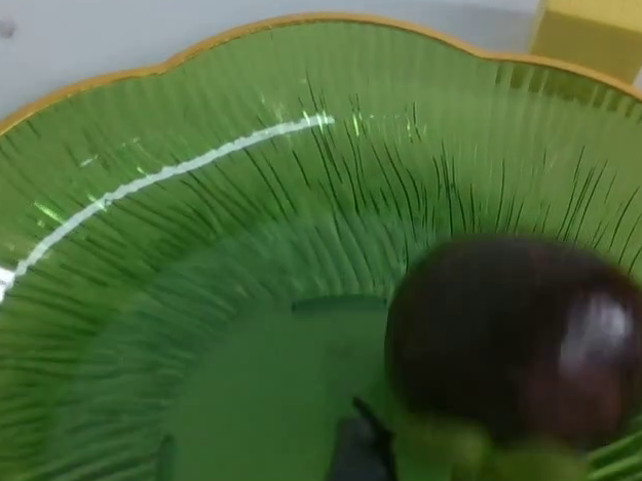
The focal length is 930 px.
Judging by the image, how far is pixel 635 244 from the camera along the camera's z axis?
0.25 m

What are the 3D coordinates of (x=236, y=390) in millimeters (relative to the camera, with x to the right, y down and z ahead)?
(-21, 38, 234)

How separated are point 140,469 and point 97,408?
0.02m

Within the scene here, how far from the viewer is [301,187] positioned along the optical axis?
10.16 inches

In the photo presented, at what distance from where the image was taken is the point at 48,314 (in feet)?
0.76

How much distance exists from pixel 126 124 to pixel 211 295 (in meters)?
0.05

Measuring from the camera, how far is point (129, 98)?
0.25 m

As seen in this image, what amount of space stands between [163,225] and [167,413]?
0.169ft

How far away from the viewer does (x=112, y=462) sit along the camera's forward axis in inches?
8.69

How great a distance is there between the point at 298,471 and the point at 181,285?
2.31 inches

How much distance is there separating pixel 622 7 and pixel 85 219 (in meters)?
0.16

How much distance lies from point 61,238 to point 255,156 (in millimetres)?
57

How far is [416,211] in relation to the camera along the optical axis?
258 millimetres

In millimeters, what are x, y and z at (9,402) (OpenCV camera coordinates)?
(-74, 39, 221)

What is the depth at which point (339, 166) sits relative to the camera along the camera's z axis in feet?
0.85

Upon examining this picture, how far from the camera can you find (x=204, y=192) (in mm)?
253

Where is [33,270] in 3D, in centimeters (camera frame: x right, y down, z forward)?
(-7.3, 0.8, 23.4)

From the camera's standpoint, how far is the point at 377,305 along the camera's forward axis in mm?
248
